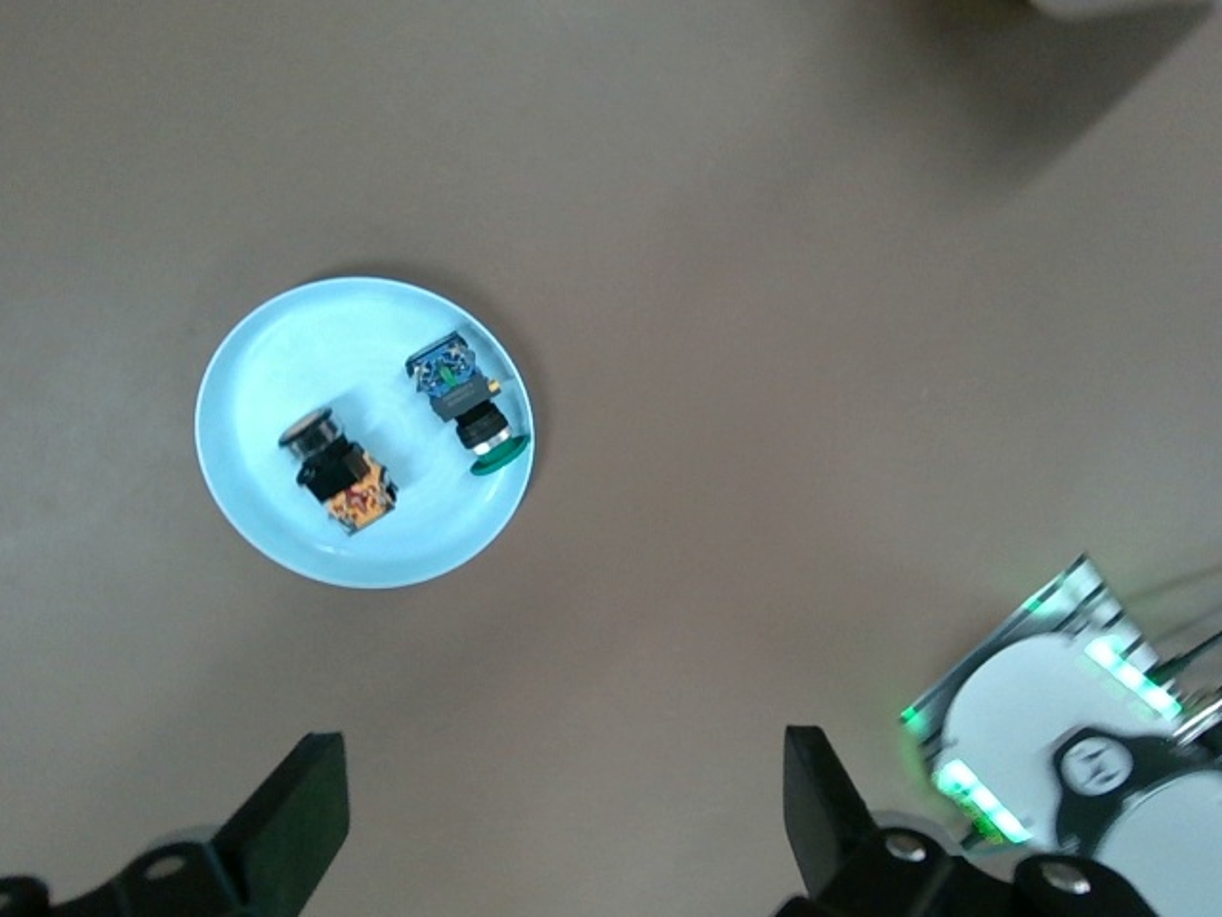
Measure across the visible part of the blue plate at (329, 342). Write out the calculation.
Real size ≈ 18.5 cm
Edges: (195, 432), (531, 432)
Size in pixels = 531 - 195 = 336 px
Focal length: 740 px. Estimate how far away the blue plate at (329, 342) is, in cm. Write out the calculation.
Distance from the camera = focal length · real size / size in pixels = 740 · 18.5 / 336 = 40.7 cm
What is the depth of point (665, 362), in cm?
46.2
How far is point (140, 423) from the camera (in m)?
0.413
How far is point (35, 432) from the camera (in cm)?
40.3
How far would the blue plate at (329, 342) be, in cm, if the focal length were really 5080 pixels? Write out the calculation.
Distance from the camera = focal length · real size / size in pixels = 5080 · 18.5 / 336 = 279.7 cm
